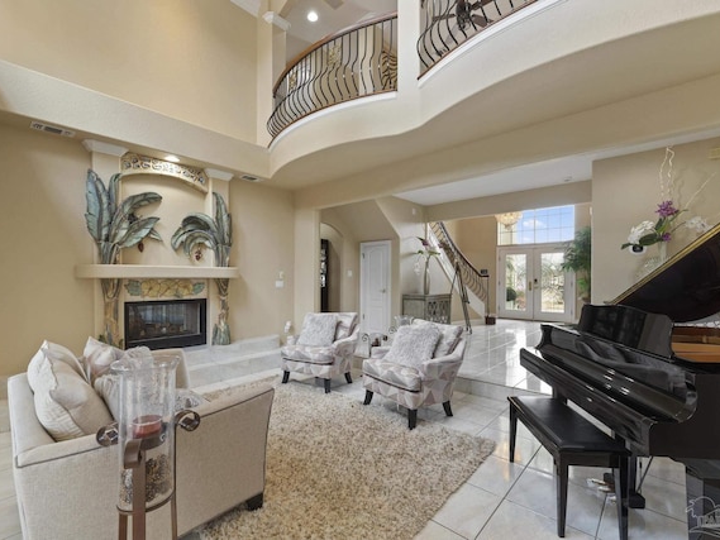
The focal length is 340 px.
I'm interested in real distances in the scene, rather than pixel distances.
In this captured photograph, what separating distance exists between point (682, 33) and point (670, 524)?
292cm

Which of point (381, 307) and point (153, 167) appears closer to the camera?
point (153, 167)

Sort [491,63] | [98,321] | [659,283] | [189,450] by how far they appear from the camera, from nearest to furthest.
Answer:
[189,450] → [659,283] → [491,63] → [98,321]

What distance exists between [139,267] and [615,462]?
476 cm

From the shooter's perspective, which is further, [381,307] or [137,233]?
[381,307]

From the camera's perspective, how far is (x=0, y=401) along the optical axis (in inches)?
124

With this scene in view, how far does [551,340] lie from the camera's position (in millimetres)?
2811

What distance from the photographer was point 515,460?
8.49ft

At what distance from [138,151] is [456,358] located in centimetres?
445

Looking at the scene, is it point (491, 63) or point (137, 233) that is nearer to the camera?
point (491, 63)

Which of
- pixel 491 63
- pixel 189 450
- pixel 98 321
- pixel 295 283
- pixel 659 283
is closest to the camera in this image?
pixel 189 450

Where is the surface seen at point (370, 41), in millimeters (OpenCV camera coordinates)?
(179, -4294, 6365)

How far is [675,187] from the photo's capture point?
402 cm

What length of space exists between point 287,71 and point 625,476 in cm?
536

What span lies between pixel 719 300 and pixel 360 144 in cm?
335

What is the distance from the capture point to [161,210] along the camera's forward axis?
4.51 meters

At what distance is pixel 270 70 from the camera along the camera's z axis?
17.9ft

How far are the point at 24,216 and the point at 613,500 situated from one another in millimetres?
5681

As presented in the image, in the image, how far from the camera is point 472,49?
9.30 feet

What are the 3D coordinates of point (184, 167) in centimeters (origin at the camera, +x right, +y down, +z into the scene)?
(-245, -143, 465)

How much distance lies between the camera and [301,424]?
3126 millimetres

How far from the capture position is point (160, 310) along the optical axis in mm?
4602

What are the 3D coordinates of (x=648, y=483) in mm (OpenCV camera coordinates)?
(1940, 1441, 2338)
